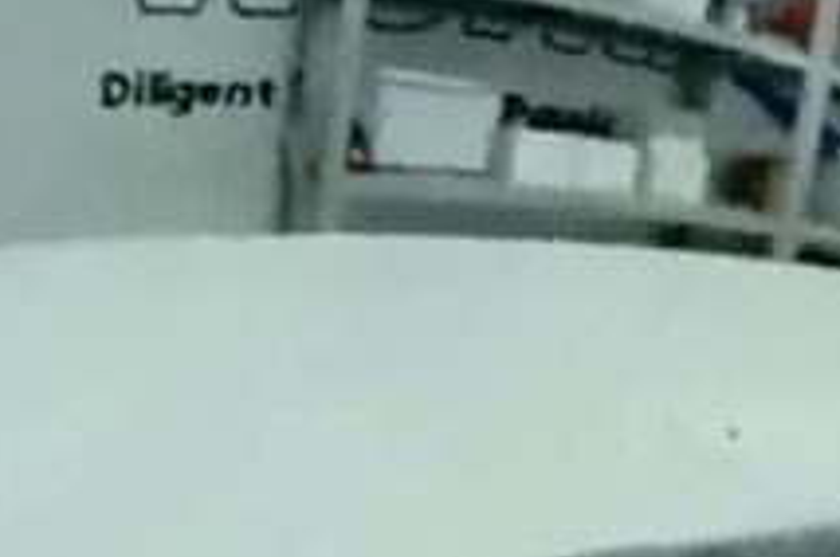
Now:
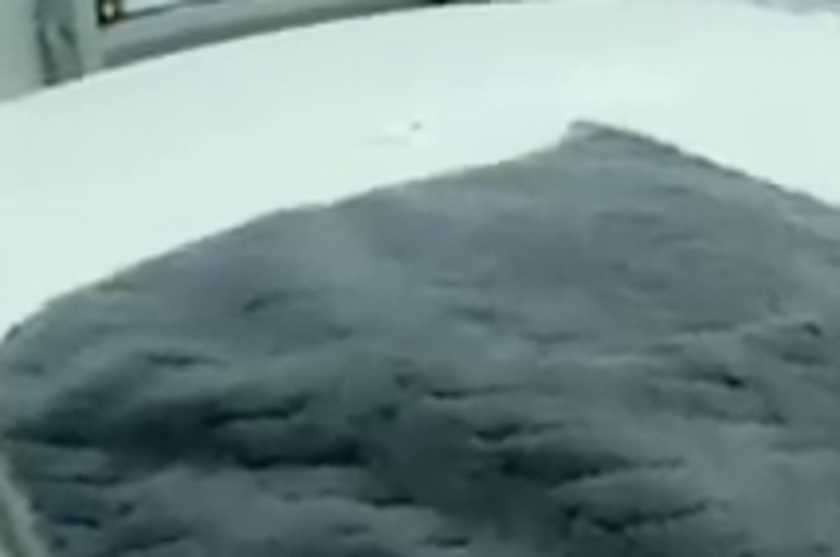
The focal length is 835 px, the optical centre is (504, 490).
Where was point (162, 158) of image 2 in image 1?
[432, 387]
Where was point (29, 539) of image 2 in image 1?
out of view
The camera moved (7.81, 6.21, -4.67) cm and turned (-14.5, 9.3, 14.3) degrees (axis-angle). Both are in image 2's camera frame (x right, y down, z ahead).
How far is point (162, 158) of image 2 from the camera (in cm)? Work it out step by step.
Same point in image 1: (432, 387)
Lens distortion: too large to triangulate
Estimated depth: about 46.7 cm
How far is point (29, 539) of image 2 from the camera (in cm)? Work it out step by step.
Same point in image 1: out of view, so can't triangulate
Estimated depth: about 19.0 cm
